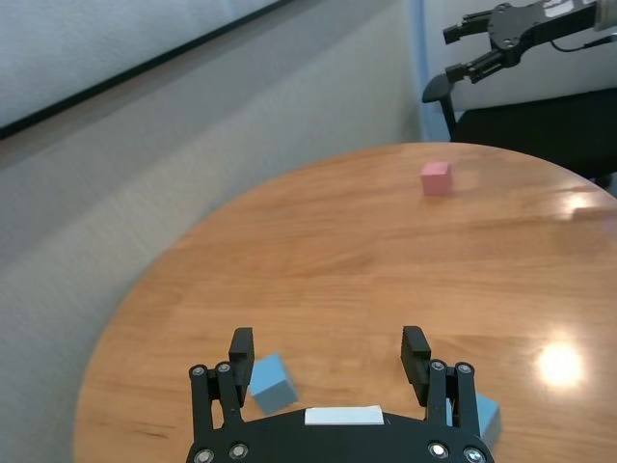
The spot at (230, 438) has a depth from the camera of 4 inches.
The estimated depth of the spot at (522, 130) from the camera is 46 inches.
The range from the camera to the spot at (128, 435) is 13 inches.
By my estimate, the spot at (498, 188) is 17 inches from the camera.
Relative to the camera, the spot at (530, 284) sits at a depth of 13 inches.
The estimated depth of the spot at (457, 254) from the camera is 15 inches.
The spot at (460, 88) sits 53 inches from the camera.
